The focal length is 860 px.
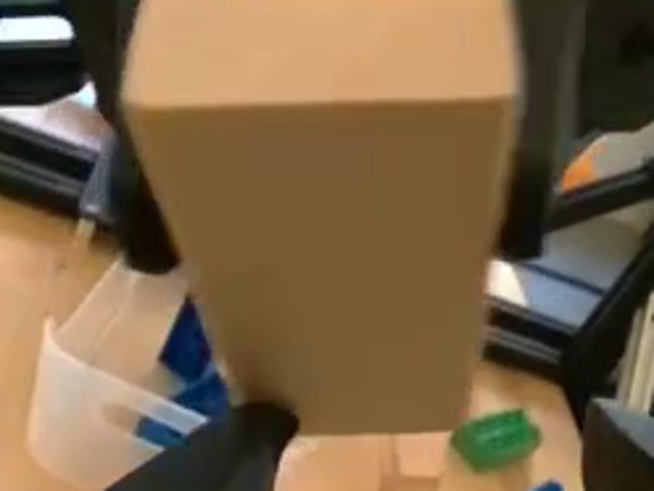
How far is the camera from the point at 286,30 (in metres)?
0.083

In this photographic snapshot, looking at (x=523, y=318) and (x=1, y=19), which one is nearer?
(x=1, y=19)

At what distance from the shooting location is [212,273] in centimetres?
9.6

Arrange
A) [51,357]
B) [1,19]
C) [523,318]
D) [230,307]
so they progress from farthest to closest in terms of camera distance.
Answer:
[523,318]
[51,357]
[1,19]
[230,307]

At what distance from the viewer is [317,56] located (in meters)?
0.082

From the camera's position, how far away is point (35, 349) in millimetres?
520

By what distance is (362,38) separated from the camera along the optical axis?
0.270ft

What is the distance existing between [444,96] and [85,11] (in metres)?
0.089

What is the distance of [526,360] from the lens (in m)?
0.756

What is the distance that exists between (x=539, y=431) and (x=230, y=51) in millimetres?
623

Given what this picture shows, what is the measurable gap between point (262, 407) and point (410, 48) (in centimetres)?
4.7

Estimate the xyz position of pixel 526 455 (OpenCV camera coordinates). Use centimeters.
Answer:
(15.3, 16.1, 64.4)

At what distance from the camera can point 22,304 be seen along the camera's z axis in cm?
54.7

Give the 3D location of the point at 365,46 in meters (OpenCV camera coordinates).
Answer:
(0.004, -0.019, 0.082)

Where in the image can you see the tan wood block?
(320,194)

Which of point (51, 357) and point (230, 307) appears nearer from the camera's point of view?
point (230, 307)

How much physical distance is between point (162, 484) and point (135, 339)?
1.641 feet

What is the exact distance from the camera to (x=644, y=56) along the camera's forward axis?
0.483ft
